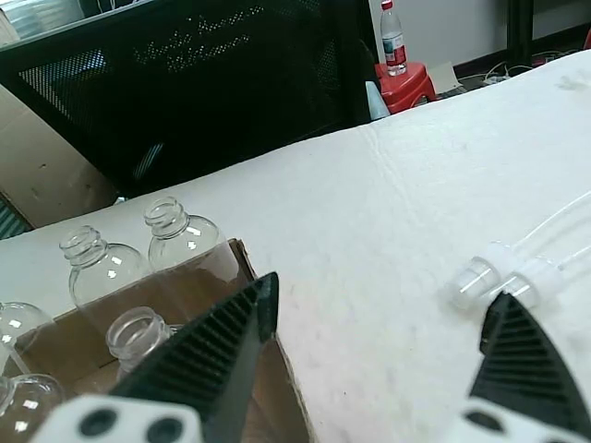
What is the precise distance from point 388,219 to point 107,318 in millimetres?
219

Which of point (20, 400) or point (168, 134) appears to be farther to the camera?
point (168, 134)

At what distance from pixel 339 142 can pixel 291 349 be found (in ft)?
0.861

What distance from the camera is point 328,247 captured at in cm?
34.0

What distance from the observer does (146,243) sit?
424mm

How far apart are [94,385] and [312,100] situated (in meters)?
0.511

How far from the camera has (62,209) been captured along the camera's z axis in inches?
61.65

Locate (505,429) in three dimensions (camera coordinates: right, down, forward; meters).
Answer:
(0.032, 0.033, 0.067)

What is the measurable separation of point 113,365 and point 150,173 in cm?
45.2

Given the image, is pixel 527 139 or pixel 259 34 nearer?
pixel 527 139

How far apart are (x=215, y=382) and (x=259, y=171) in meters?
0.393

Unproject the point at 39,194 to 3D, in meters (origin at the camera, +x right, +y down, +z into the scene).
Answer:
(-0.928, -0.098, 1.468)

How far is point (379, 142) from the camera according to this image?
1.453 ft

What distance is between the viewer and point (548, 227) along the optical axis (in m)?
0.291

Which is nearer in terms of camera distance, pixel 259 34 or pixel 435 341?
pixel 435 341

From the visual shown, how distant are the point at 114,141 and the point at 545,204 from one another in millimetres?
587

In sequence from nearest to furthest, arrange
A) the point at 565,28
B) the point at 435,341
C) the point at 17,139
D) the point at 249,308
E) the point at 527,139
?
the point at 249,308, the point at 435,341, the point at 527,139, the point at 17,139, the point at 565,28

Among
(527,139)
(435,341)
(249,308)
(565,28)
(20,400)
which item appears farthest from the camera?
(565,28)

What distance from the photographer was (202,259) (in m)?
0.224

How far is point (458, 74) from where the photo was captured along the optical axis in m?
2.242

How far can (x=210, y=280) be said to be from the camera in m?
0.231

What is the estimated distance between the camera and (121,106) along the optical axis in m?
0.593

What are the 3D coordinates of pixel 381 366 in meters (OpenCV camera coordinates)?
(0.047, 0.086, 0.248)
